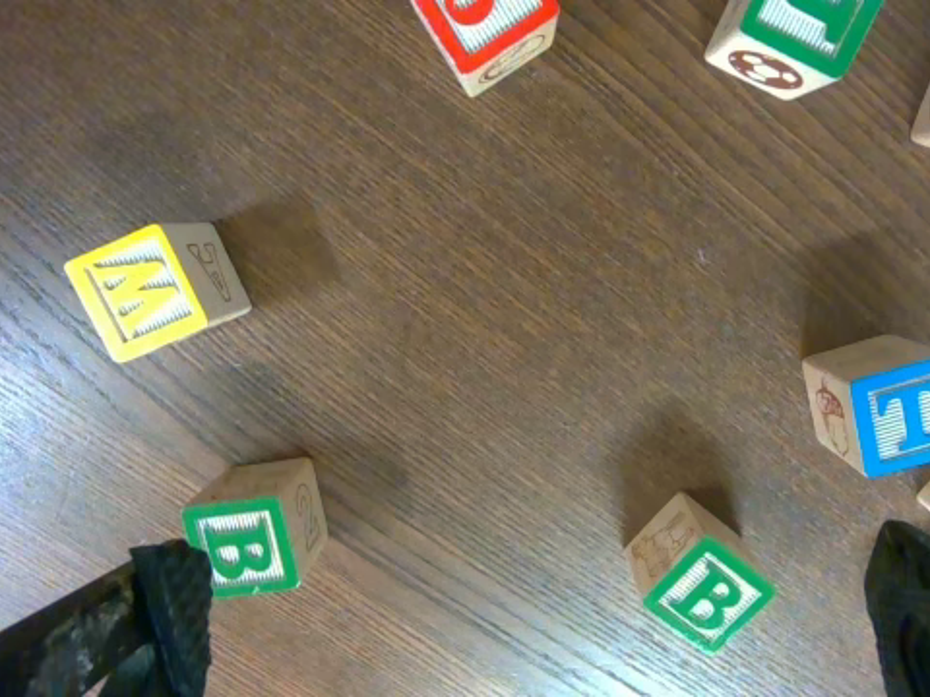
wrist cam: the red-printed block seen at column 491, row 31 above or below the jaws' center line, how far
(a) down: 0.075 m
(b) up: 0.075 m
b
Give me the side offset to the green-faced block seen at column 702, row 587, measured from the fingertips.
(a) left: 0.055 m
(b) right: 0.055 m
b
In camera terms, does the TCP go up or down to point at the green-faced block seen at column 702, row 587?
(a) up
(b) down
b
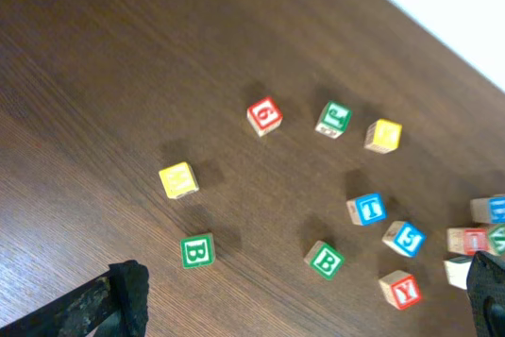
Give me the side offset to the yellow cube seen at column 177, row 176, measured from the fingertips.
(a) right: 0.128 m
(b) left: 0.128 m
b
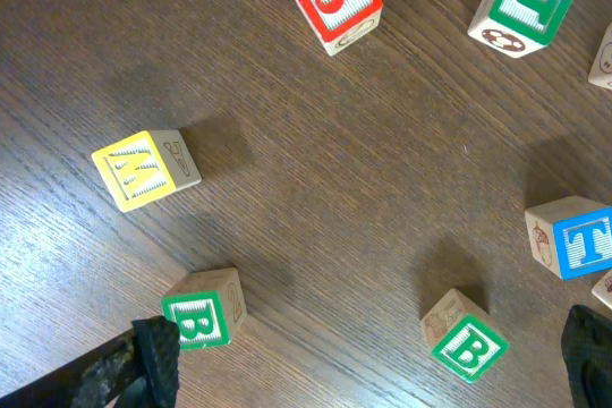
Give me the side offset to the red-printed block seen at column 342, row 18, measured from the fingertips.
left: 0.006 m
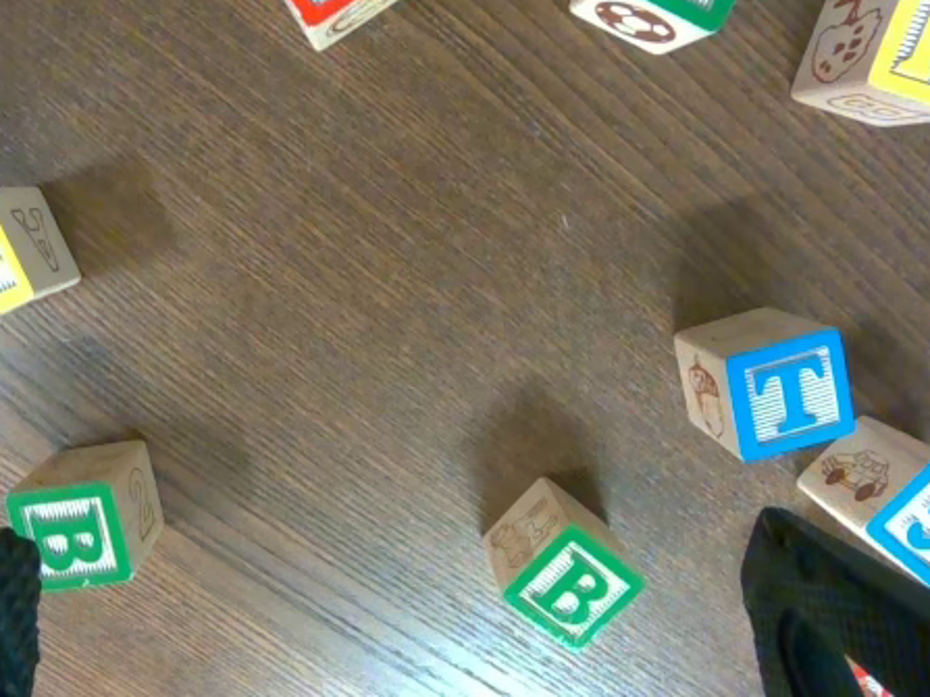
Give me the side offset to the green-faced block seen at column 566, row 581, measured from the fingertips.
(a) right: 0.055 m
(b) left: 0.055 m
a
